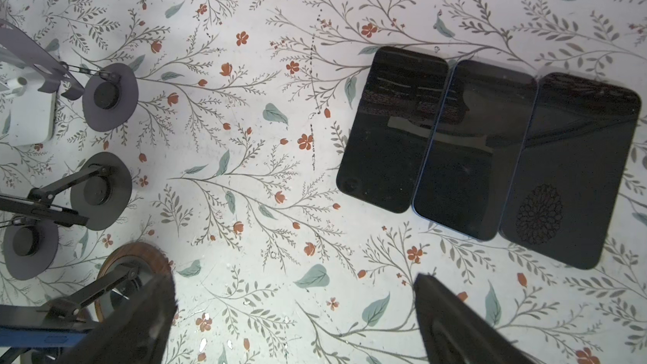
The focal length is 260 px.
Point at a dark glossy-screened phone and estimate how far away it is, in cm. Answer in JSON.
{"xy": [586, 113], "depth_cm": 22.5}
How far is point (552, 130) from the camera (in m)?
0.228
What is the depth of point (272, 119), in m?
0.289
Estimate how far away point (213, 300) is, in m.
0.268
